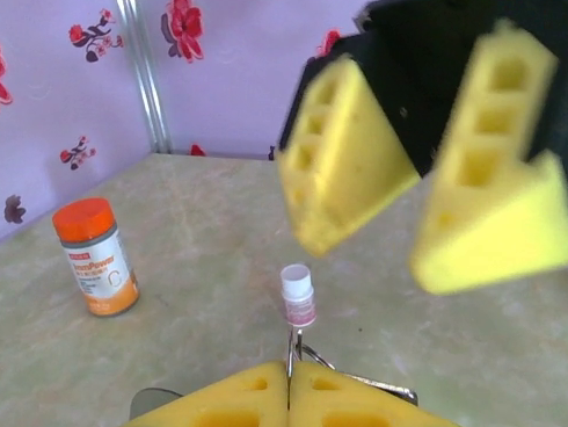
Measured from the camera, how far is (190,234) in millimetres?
577

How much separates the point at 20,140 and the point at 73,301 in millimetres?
308

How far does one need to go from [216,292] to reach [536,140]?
40.2cm

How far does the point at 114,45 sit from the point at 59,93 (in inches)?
5.81

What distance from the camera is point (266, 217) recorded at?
594mm

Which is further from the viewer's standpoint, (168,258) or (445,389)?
(168,258)

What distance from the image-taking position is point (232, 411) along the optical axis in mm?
71

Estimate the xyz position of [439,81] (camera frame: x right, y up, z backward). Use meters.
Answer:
(0.056, 0.047, -0.162)

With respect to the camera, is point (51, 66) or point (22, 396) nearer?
point (22, 396)

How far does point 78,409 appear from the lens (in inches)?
13.95

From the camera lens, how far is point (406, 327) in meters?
0.393

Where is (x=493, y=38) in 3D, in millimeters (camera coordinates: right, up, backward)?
(53, 44, -114)

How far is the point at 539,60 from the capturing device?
10.3cm

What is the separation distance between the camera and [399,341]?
379 mm

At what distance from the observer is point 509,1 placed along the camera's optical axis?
11.4 cm

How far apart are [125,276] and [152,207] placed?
23.2cm

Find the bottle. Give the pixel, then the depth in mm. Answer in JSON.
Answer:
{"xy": [94, 258], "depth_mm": 414}

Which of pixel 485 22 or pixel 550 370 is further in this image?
pixel 550 370
